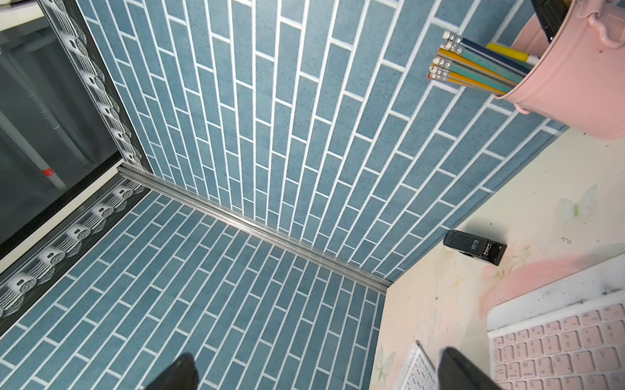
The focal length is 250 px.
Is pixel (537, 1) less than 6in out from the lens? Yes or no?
No
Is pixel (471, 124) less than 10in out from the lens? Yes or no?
No
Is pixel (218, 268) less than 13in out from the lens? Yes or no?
No
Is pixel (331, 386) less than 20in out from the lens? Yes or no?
No
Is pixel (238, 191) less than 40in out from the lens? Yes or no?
Yes
